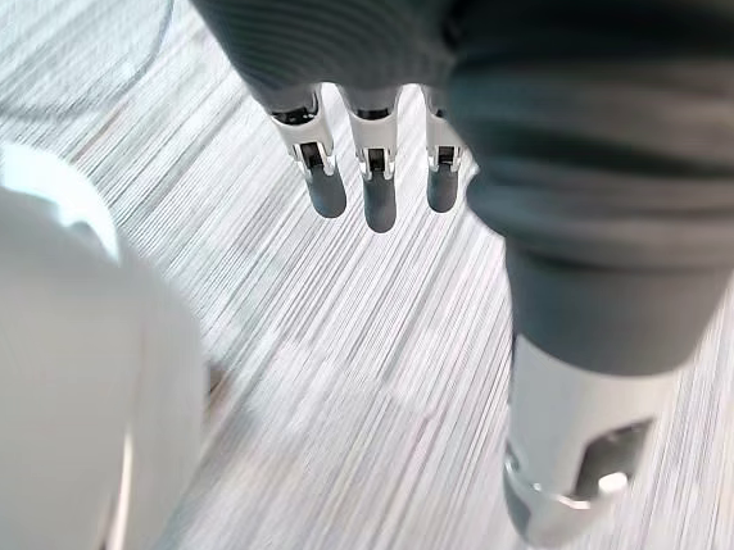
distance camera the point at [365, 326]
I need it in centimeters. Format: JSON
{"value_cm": 61.2}
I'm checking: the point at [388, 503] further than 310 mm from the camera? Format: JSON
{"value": true}
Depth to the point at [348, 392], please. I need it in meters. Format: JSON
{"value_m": 0.586}
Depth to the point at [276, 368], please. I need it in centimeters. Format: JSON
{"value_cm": 54.7}
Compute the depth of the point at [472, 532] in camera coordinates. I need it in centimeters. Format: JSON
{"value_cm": 64.1}
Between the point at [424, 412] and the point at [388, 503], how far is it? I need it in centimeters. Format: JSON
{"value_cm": 14.5}
